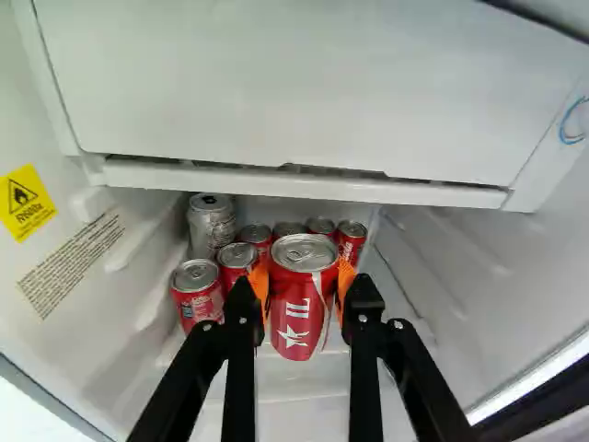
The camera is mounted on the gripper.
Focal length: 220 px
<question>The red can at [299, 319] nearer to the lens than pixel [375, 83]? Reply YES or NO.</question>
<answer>NO</answer>
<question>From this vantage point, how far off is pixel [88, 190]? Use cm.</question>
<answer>Pixel [88, 190] sits about 14.9 centimetres away.</answer>
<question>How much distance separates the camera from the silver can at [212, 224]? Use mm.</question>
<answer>The camera is 297 millimetres from the silver can at [212, 224].</answer>
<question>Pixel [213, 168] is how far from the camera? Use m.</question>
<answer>Looks like 0.158 metres.</answer>
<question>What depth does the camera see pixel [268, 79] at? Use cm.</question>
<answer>12.0 centimetres or so.</answer>
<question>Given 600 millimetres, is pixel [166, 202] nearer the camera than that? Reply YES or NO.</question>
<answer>YES</answer>
